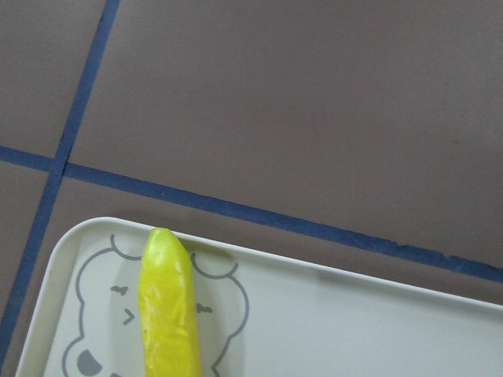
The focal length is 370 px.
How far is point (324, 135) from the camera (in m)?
0.244
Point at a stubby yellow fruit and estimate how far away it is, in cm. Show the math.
Pixel: (167, 301)
Endpoints: (139, 306), (194, 301)
Size in the image = sqrt((194 - 139)**2 + (306 - 301)**2) = 55 px
True size ~ 3.1 cm
Depth = focal length * true size / size in the image = 370 * 3.1 / 55 = 20.9 cm
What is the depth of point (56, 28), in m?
0.257
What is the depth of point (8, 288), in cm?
23.5
